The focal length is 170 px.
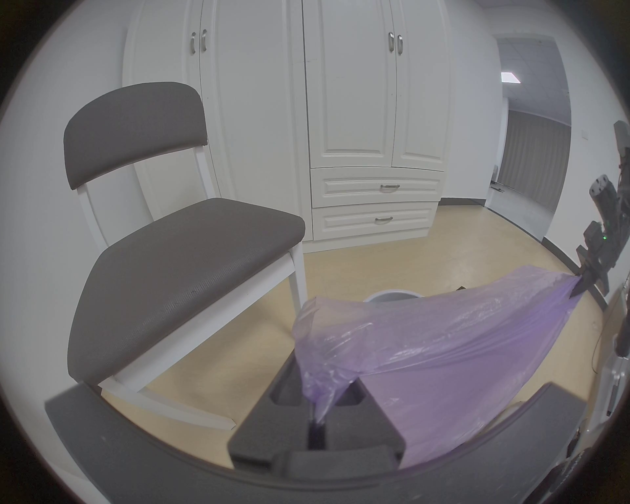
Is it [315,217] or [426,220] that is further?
[426,220]

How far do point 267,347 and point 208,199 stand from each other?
490 mm

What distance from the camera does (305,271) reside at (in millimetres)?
821

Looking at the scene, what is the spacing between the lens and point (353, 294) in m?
0.68

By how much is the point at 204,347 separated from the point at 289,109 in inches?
36.67

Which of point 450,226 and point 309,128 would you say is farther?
point 450,226

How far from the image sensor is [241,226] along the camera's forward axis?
25.6 cm

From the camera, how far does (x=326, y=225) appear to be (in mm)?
851

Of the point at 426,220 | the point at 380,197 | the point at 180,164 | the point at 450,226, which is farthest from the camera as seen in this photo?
the point at 450,226

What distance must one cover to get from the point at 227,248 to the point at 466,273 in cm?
106.9

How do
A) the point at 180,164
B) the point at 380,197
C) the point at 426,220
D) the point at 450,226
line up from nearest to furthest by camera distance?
1. the point at 180,164
2. the point at 380,197
3. the point at 426,220
4. the point at 450,226

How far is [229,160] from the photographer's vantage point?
0.59 m

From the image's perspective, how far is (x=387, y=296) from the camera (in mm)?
387

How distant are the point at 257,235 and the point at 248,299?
0.09 meters

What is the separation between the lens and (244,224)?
0.862 ft

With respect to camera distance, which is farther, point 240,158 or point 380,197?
point 380,197

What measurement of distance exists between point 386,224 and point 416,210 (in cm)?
21.5

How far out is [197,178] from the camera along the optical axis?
1.954 ft

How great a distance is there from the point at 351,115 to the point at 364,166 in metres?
0.23

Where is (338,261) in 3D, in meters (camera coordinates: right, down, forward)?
(0.118, 0.043, 0.876)

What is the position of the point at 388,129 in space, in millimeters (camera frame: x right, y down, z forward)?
(324, -550, 619)

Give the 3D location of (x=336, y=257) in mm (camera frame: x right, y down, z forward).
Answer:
(115, 25, 902)

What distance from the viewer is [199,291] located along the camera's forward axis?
15.0 cm
